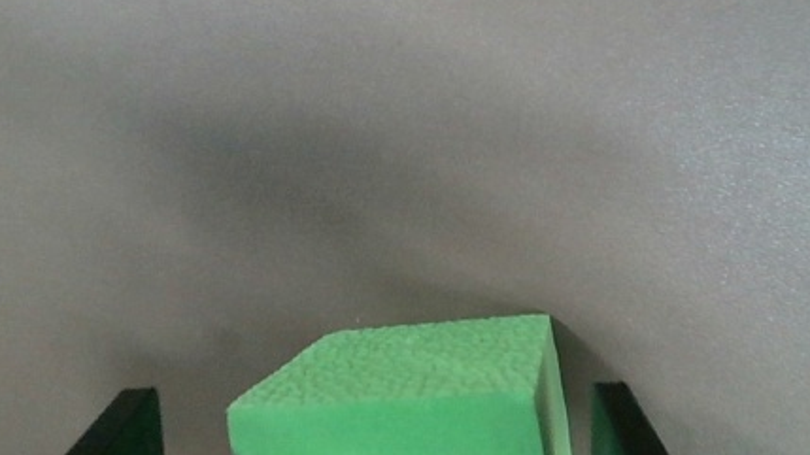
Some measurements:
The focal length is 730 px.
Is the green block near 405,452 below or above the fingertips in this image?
below

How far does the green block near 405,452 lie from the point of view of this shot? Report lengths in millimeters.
130 millimetres

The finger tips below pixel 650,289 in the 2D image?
yes

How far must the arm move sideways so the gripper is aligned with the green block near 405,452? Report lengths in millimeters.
right by 6 millimetres

